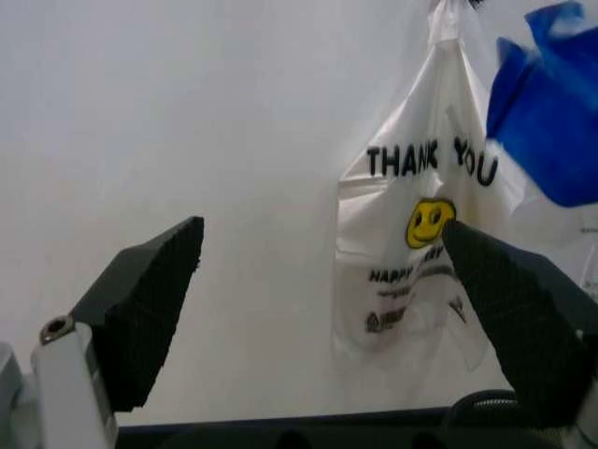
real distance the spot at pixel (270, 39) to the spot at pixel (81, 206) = 35.3 centimeters.
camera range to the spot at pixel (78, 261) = 49.5 centimeters.
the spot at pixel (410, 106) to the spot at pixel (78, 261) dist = 55.9 centimeters.
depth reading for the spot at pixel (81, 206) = 47.4 centimeters.
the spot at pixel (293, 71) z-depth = 44.7 centimeters.
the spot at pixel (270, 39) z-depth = 43.4 centimeters.
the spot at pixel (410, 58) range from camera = 45.2 centimeters.
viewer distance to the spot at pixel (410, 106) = 44.3 centimeters.
